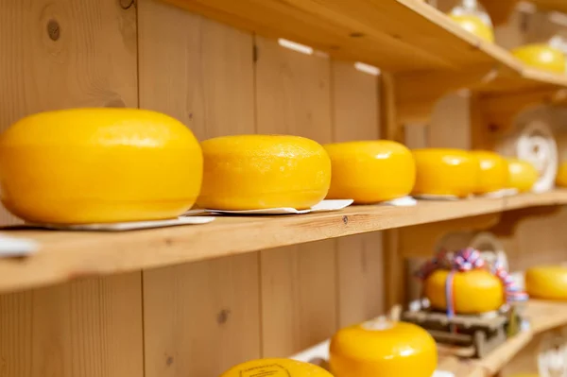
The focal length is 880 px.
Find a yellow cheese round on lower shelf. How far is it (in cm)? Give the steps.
Pixel: (264, 173)
Edge pixels: (203, 174), (330, 170)
Span in the image = √((330 - 203)² + (174 - 170)²) = 127 px
True span ≈ 13.4 cm
Depth = focal length · true span / span in the image = 880 · 13.4 / 127 = 92.9 cm
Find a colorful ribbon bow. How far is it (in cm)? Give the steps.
Pixel: (468, 265)
Edge pixels: (423, 264), (526, 294)
Span in the image = √((526 - 423)² + (294 - 264)²) = 107 px
True span ≈ 17.4 cm
Depth = focal length · true span / span in the image = 880 · 17.4 / 107 = 143.1 cm
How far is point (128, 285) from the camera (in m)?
1.03
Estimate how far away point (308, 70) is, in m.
1.28
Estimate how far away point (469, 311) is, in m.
1.37
